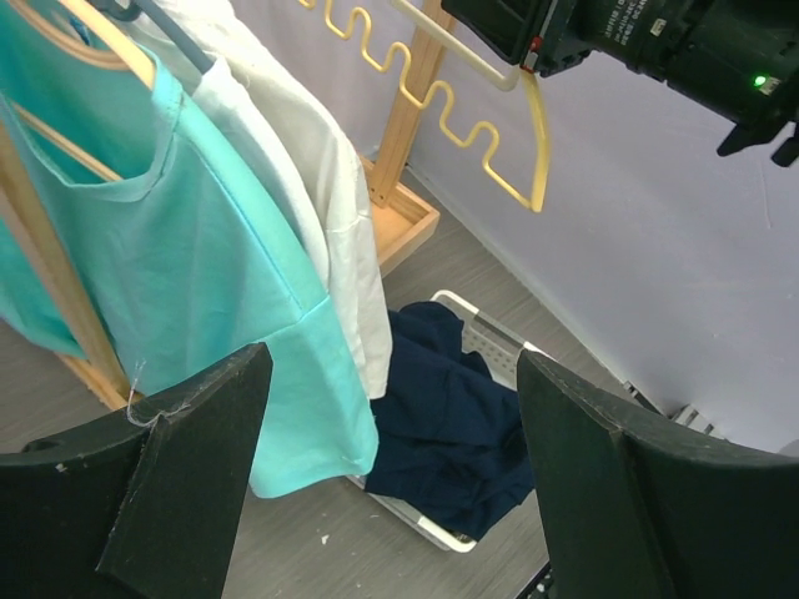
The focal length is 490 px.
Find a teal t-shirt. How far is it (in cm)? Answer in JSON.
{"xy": [195, 271], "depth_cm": 31.1}
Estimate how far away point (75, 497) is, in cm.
6.0
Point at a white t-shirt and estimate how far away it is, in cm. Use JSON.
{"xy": [322, 155], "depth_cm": 28.5}
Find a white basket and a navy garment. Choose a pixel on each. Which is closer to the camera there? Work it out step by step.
White basket: pixel (487, 337), depth ≈ 72.2 cm
Navy garment: pixel (453, 458), depth ≈ 51.3 cm
Comparison: 51.3 < 72.2
Closer: navy garment
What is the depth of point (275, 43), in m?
0.675
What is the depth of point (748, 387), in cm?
70.8
